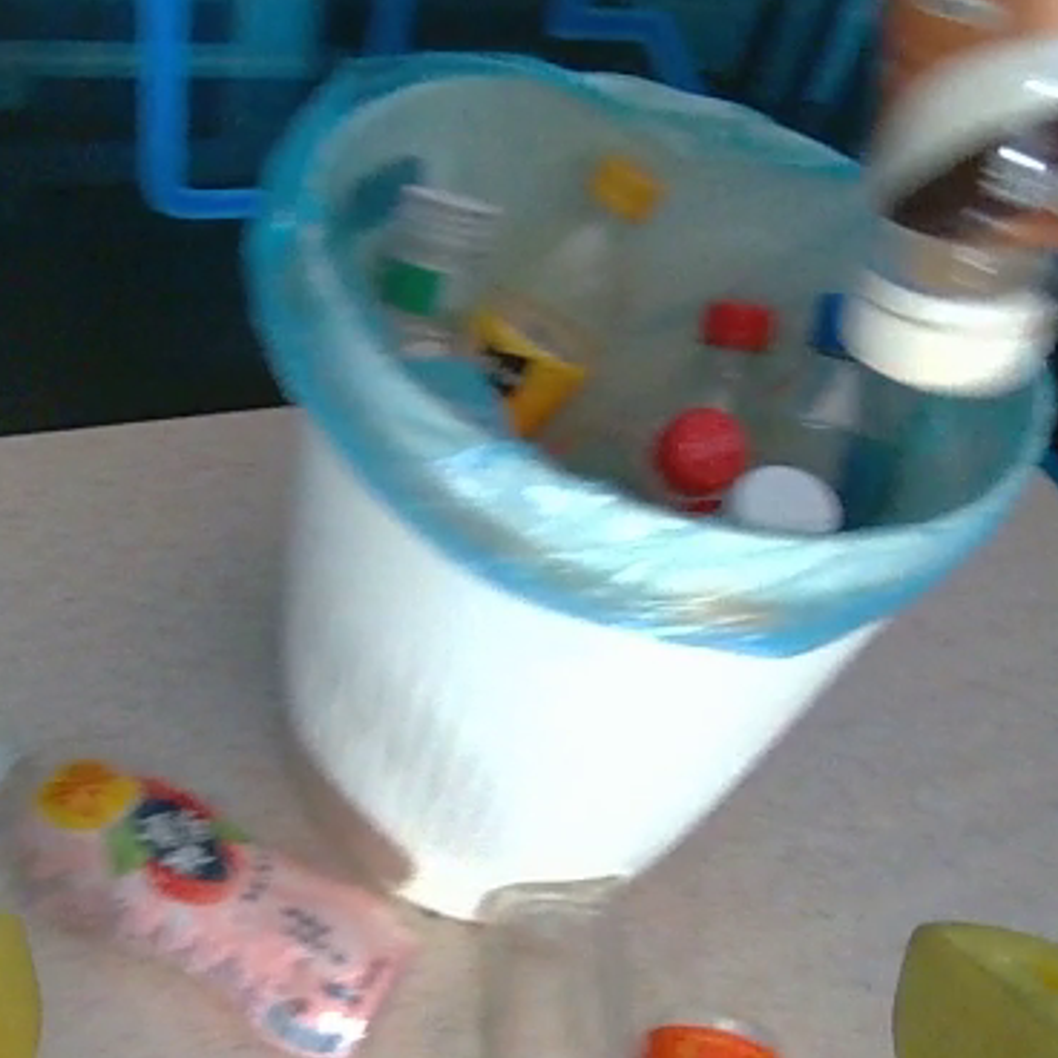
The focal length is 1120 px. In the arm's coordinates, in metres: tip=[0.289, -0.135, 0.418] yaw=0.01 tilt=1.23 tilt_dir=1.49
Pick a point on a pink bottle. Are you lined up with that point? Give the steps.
Pink bottle: pixel (202, 898)
Going straight down, the gripper lands: below the picture
Error right in the picture ≈ -0.029 m
Error up in the picture ≈ 0.169 m
Picture right, in the arm's axes = (cos(yaw), sin(yaw)) = (cos(0.01), sin(0.01)) = (1.000, 0.010)
Picture up, in the arm's axes = (-sin(yaw), cos(yaw)) = (-0.010, 1.000)
Move = error right · picture right + error up · picture up = -0.029 · (1.000, 0.010) + 0.169 · (-0.010, 1.000) = (-0.031, 0.169) m
Target = tip + move = (0.289, -0.135) + (-0.031, 0.169) = (0.258, 0.034) m
Length of the move = √((-0.031)² + 0.169²) = 0.172 m
Lined up (within 0.02 m)? 0.172 ≥ 0.02, so no
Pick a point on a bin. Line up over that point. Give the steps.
Bin: pixel (504, 714)
Going straight down, the gripper lands: below the picture
Error right in the picture ≈ 0.066 m
Error up in the picture ≈ 0.191 m
Picture right, in the arm's axes = (cos(yaw), sin(yaw)) = (cos(0.01), sin(0.01)) = (1.000, 0.010)
Picture up, in the arm's axes = (-sin(yaw), cos(yaw)) = (-0.010, 1.000)
Move = error right · picture right + error up · picture up = 0.066 · (1.000, 0.010) + 0.191 · (-0.010, 1.000) = (0.064, 0.192) m
Target = tip + move = (0.289, -0.135) + (0.064, 0.192) = (0.353, 0.057) m
Length of the move = √(0.064² + 0.192²) = 0.202 m
Lined up to begin with (within 0.02 m)? 0.202 ≥ 0.02, so no
